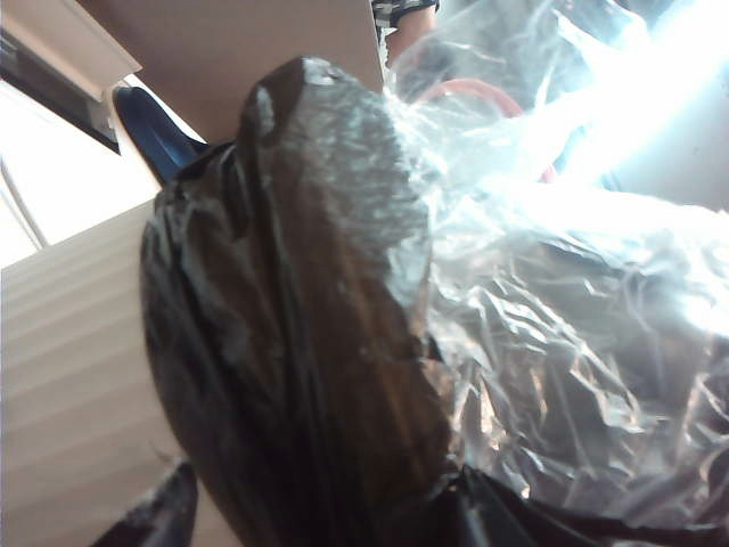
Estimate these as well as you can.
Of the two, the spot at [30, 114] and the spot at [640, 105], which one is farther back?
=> The spot at [640, 105].
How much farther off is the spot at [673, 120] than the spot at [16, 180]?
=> Around 268.3 cm deeper.
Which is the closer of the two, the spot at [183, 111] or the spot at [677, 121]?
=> The spot at [183, 111] is closer.
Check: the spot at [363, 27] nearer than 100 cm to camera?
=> yes
